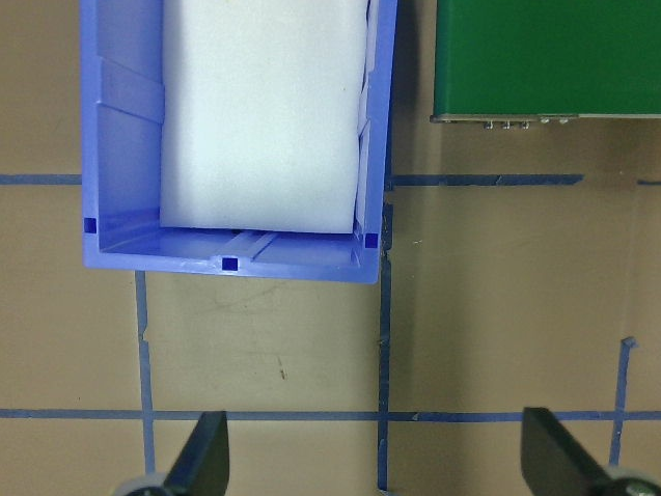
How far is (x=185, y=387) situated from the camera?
0.493m

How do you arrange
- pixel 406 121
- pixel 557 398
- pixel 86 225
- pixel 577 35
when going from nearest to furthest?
pixel 86 225 < pixel 577 35 < pixel 406 121 < pixel 557 398

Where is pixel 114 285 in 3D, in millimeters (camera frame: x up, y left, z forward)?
(-38, 214, 478)

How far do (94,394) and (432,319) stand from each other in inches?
13.94

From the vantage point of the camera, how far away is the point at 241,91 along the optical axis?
41.2cm

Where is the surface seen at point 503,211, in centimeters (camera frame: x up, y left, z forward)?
(3.5, -16.5, 45.6)

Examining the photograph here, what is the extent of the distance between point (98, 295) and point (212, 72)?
24.7 centimetres

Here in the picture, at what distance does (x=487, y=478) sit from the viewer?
0.499m

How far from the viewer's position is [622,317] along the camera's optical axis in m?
0.469

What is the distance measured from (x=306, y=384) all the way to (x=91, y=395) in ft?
0.731

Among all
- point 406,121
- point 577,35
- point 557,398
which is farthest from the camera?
point 557,398

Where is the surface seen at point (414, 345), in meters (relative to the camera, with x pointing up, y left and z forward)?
(-0.097, -0.084, 0.479)

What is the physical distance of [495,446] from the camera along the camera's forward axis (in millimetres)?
493

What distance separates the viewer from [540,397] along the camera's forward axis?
0.484 meters

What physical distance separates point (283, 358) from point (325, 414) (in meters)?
0.073

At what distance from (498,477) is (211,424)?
465 mm

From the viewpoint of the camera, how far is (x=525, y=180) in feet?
1.478

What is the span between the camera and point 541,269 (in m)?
0.463

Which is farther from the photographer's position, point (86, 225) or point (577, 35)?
point (577, 35)

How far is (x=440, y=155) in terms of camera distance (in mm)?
449

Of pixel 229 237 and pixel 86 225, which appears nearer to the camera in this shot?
pixel 86 225

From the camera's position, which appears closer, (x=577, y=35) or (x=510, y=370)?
(x=577, y=35)

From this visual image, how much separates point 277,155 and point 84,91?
0.156 meters
